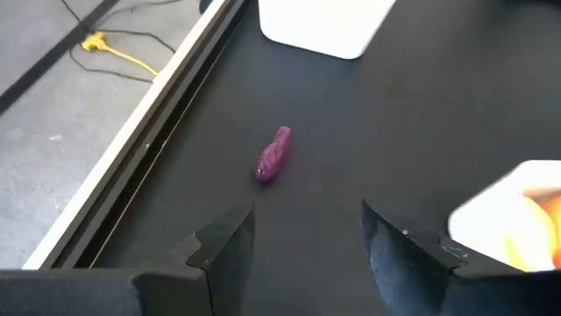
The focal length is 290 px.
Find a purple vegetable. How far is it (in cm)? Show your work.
Pixel: (273, 157)
Edge pixels: (264, 149), (285, 160)
Size in the image = sqrt((285 - 264)^2 + (160 - 149)^2) = 24 px
True size ≈ 2.1 cm
Depth = focal length * true size / size in the image = 290 * 2.1 / 24 = 25.4 cm
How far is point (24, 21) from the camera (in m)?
1.369
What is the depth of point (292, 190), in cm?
24.4
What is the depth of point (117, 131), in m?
1.168
